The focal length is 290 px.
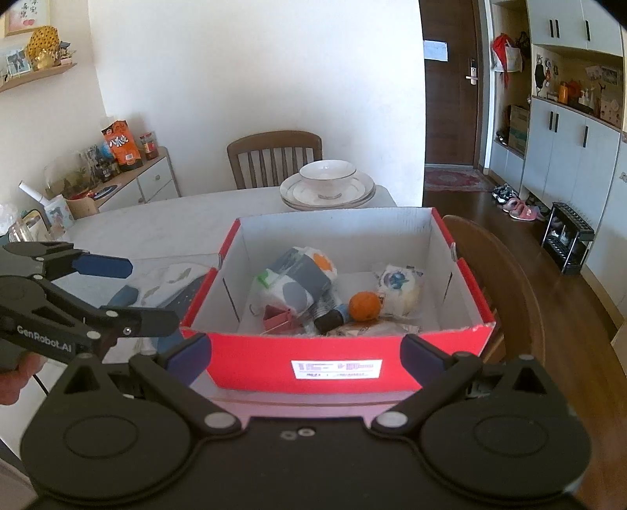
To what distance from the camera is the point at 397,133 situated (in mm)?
1221

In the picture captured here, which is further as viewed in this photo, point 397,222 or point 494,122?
point 494,122

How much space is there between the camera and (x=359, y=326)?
12.18 inches

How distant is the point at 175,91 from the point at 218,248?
3.630ft

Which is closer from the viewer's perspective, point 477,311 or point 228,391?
point 477,311

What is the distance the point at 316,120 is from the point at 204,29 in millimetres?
713

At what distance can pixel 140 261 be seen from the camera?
1.834 feet

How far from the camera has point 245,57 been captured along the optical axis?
103.5 centimetres

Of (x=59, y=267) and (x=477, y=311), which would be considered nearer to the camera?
(x=59, y=267)

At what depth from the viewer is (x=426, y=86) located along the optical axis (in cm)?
229.3

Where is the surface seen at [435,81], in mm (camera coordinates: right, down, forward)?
(1271, -1835, 2245)

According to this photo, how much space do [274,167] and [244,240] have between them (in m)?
1.018

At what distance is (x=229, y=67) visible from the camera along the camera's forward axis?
106.7 cm

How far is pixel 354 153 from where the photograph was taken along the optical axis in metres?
1.306

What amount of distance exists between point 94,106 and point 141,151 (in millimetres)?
431

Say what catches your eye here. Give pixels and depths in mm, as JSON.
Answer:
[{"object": "red cardboard box", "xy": [353, 353], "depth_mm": 235}, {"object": "pink binder clip", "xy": [276, 318], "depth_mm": 330}, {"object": "wooden chair", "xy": [274, 157], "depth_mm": 1312}, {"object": "patterned plastic packet", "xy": [294, 281], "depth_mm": 352}, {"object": "small dark bottle", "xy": [329, 320], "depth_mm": 335}, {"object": "round wrapped bun", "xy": [400, 285], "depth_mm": 345}]

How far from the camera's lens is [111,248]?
0.631 meters

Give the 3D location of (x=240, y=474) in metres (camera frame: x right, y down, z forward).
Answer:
(-0.012, 0.036, 0.041)
